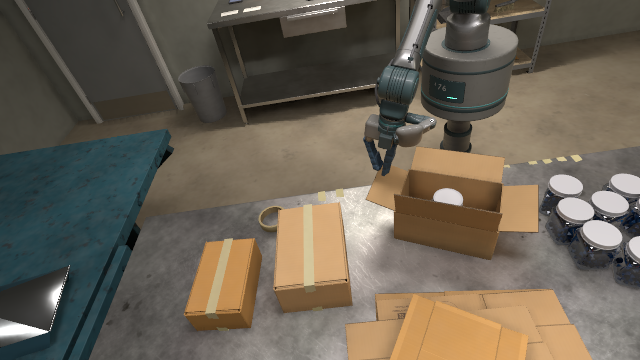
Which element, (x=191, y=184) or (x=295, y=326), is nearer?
(x=295, y=326)

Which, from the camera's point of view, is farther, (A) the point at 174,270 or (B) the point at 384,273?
(A) the point at 174,270

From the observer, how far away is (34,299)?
38.55 inches

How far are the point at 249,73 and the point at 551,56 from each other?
2.786m

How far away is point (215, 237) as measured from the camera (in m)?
1.118

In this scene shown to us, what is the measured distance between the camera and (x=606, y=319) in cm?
78.0

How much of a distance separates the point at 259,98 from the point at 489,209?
2437mm

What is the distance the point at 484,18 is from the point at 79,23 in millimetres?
3185

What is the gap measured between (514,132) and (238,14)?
215.6 centimetres

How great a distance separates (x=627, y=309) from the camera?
0.788 m

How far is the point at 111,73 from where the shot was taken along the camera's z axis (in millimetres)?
3314

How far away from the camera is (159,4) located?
119.83 inches

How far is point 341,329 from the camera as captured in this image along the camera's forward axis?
849 mm

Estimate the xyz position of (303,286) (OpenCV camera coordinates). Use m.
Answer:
(-0.037, 0.240, 0.819)

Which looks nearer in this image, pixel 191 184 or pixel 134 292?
pixel 134 292

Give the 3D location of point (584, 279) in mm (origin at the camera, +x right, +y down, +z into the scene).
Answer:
(619, 233, 851)

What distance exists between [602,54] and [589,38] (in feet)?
1.122

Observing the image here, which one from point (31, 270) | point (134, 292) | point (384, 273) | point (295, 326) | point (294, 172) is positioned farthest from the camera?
point (294, 172)

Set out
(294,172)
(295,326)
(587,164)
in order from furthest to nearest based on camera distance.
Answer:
1. (294,172)
2. (587,164)
3. (295,326)

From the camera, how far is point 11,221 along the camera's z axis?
1.384 metres

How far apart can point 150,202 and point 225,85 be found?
57.72 inches

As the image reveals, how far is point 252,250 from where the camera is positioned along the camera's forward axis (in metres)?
0.951

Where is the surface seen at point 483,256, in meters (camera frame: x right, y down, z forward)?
(0.414, 0.194, 0.920)
